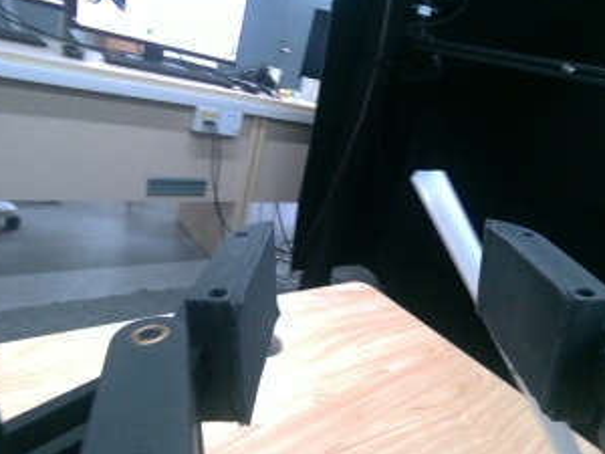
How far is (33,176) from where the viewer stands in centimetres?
129.3

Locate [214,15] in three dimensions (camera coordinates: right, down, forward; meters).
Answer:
(-0.328, -0.800, 1.680)

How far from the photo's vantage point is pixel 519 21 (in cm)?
117.2

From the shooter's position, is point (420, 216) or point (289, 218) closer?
point (420, 216)

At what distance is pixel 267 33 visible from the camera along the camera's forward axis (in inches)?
174.54

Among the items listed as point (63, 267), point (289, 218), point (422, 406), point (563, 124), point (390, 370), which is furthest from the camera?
point (289, 218)

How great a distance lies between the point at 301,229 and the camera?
160.1 cm

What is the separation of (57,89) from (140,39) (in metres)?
0.469

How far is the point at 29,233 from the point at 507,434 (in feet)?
6.036

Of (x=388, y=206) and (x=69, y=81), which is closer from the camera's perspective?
(x=69, y=81)

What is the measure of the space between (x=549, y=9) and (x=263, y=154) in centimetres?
102.2

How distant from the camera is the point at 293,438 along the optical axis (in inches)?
15.13

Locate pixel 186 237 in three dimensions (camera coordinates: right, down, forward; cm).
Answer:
(-52.5, 4.7, 204.3)

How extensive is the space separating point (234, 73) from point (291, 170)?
0.472m

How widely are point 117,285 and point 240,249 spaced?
5.326 ft

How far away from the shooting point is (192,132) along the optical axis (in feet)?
4.879

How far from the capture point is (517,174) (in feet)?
3.932

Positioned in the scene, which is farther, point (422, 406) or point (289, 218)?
point (289, 218)

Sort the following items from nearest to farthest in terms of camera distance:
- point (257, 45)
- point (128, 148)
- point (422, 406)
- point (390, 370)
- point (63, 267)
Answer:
point (422, 406), point (390, 370), point (128, 148), point (63, 267), point (257, 45)

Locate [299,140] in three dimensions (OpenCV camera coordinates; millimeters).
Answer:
(-8, -342, 1737)

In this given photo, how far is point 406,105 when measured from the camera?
4.839 feet

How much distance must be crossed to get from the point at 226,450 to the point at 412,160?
1.300m

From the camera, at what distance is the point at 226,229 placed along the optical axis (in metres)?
1.750
